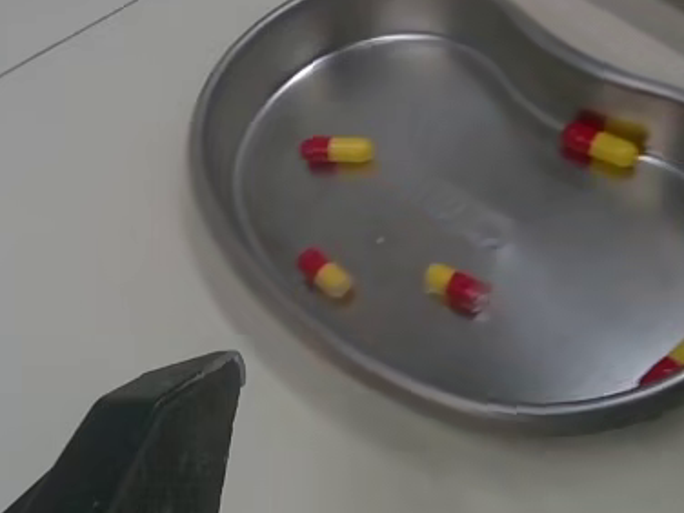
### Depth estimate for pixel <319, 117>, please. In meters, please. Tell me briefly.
Pixel <319, 117> appears at a camera distance of 0.239 m.

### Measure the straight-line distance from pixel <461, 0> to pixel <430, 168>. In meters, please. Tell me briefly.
A straight line from pixel <461, 0> to pixel <430, 168> would be 0.057 m long.

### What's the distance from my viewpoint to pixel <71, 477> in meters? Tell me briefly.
Pixel <71, 477> lies at roughly 0.067 m from the camera.

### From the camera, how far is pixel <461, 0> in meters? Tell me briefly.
In camera coordinates, pixel <461, 0> has a depth of 0.231 m.

